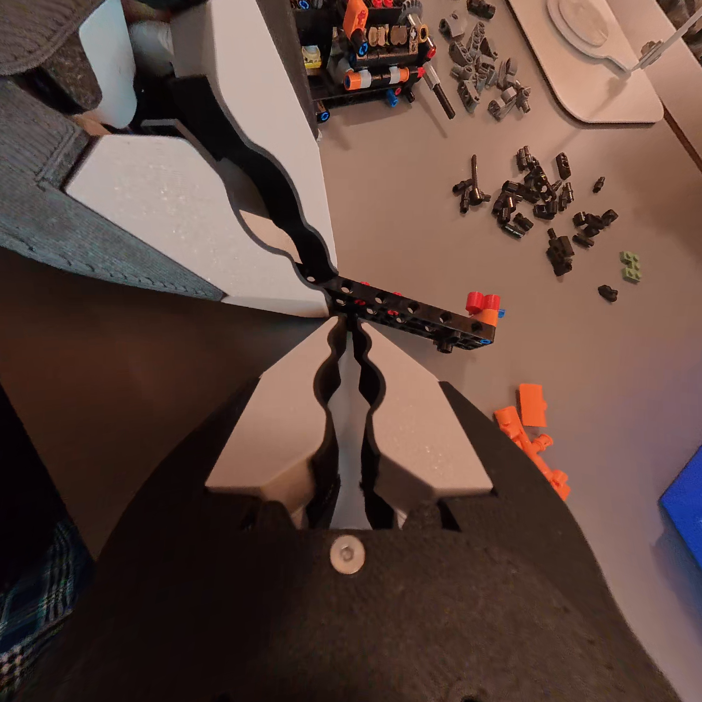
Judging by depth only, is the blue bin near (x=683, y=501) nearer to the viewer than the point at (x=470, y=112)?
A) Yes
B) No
A
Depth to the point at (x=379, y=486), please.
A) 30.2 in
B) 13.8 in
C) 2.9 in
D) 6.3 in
C
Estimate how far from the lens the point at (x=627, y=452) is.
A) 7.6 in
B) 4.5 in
A
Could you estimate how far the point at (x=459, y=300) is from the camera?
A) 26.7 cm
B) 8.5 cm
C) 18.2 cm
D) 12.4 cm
C
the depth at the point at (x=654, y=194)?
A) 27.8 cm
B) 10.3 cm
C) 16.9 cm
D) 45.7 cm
A
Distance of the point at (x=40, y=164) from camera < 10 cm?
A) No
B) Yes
B
